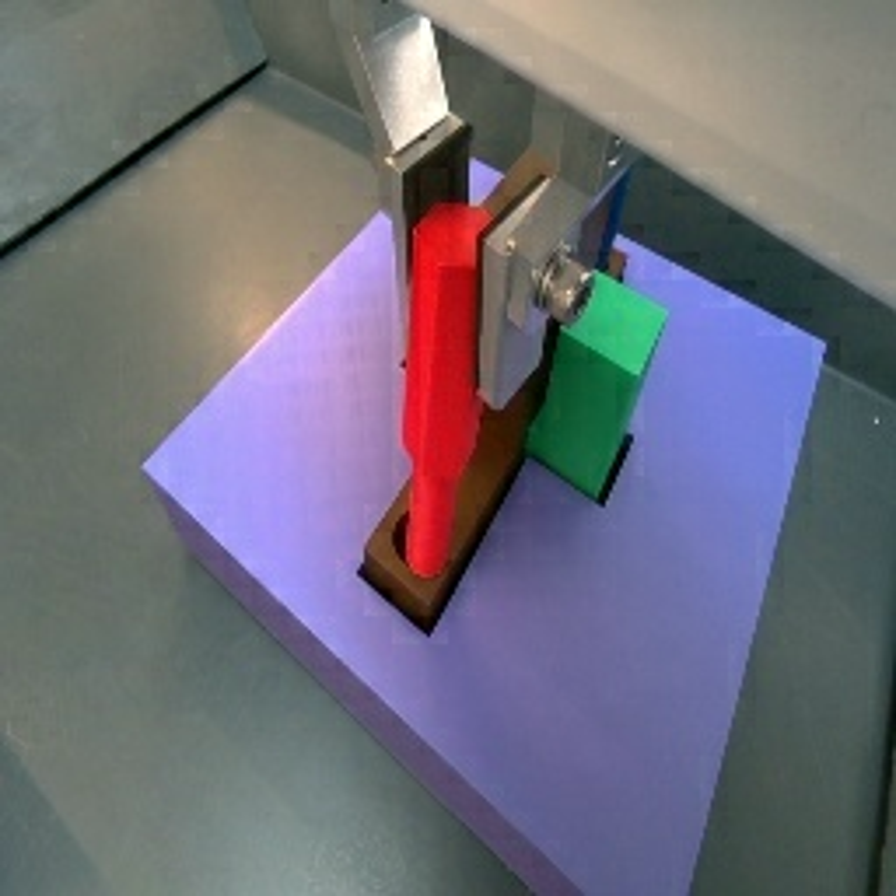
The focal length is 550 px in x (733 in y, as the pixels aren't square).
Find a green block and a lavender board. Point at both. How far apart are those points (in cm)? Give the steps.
Green block: at (603, 362), depth ≈ 18.8 cm
Lavender board: at (575, 701), depth ≈ 18.7 cm
Offset in the image plane ≈ 8.8 cm
Depth offset = 18.8 - 18.7 = 0.1 cm
Total distance = √(offset in the image plane² + depth offset²) = √(8.8² + 0.1²) = 8.8 cm
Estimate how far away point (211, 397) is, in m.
0.245
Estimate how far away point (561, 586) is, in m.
0.207
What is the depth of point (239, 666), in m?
0.245
